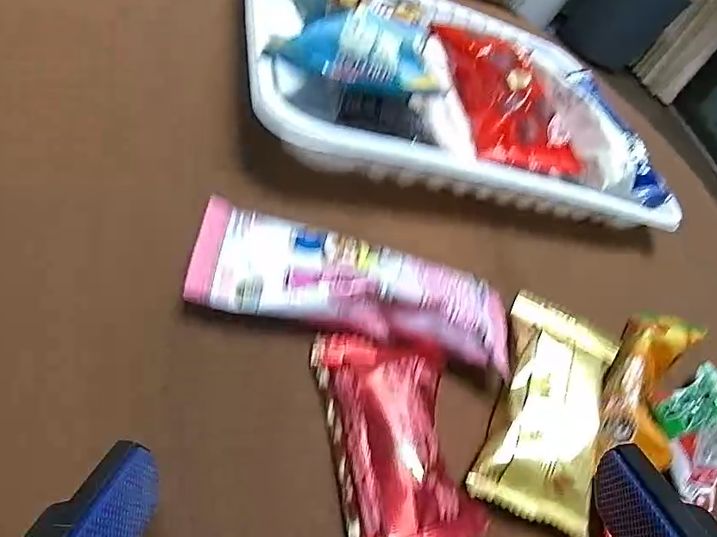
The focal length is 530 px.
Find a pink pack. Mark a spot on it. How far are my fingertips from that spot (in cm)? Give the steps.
Where the fingertips would meet: pixel (382, 430), depth: about 13.1 cm
Pink pack: pixel (341, 283), depth: about 18.1 cm
Forward = object depth - fingertip depth = 18.1 - 13.1 = 5.0 cm
Right of the fingertips: about -1.4 cm
Down from the fingertips: about -3.8 cm
Straight-line distance = sqrt(forward^2 + right^2 + down^2) = sqrt(5.0^2 + (-1.4)^2 + (-3.8)^2) = 6.4 cm
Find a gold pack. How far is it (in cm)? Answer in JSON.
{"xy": [544, 417], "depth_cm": 18.5}
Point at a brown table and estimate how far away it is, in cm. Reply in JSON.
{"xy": [4, 261], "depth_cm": 14.9}
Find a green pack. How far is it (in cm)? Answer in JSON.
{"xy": [712, 426], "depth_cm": 22.8}
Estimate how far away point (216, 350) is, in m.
0.168
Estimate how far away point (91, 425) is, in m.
0.137
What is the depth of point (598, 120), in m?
0.308
